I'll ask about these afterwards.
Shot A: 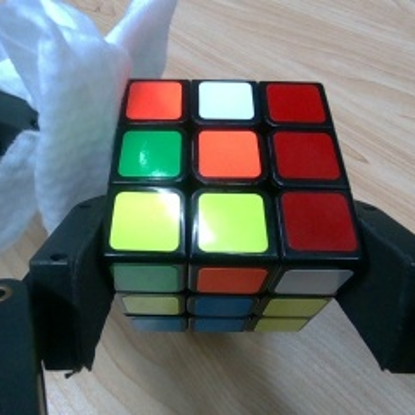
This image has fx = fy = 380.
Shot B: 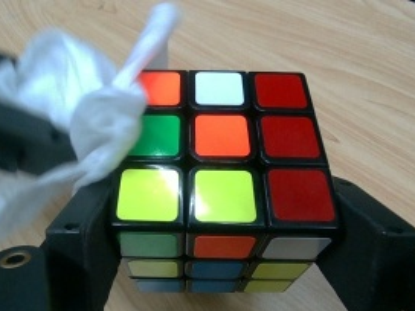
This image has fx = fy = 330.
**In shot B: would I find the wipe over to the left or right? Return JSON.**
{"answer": "left"}

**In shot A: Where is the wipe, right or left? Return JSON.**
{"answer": "left"}

